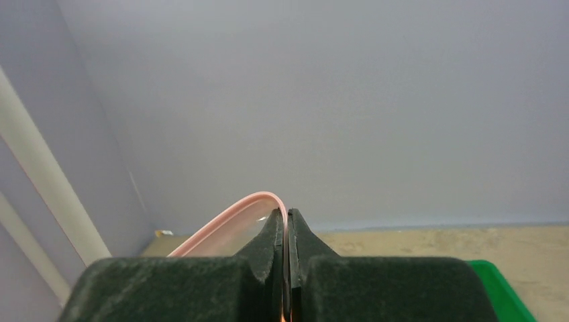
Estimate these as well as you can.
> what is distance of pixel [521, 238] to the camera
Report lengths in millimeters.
The camera sees pixel [521, 238] at a depth of 621 millimeters.
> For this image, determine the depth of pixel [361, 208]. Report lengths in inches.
The camera is separated from pixel [361, 208] by 29.2 inches.
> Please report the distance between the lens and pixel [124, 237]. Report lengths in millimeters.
Measured from the camera, pixel [124, 237] is 791 millimeters away.
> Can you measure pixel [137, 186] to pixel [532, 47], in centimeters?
In the real scene, pixel [137, 186] and pixel [532, 47] are separated by 98.4 centimeters, point to point.
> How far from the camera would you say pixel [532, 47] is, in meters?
Pixel [532, 47] lies at roughly 0.535 meters from the camera.
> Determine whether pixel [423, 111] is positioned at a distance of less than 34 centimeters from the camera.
no
